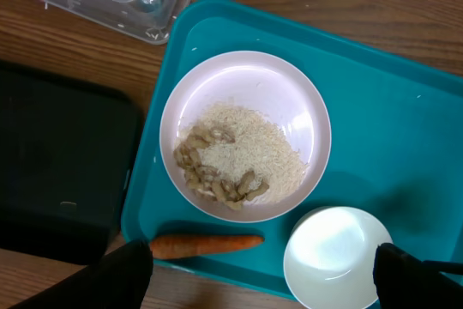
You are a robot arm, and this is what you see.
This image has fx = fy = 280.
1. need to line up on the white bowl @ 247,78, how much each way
Left: 1.8 centimeters, up: 1.2 centimeters
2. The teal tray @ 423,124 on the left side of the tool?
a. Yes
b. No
b.
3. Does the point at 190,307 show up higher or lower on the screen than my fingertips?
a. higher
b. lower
b.
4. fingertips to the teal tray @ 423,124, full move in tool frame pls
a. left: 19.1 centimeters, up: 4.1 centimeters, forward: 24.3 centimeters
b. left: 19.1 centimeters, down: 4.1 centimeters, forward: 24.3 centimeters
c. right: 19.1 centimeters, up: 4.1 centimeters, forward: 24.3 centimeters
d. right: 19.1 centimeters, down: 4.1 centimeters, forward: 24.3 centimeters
d.
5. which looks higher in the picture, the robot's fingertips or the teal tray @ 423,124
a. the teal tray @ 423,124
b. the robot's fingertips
a.
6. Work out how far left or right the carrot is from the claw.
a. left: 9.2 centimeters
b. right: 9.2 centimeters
a.
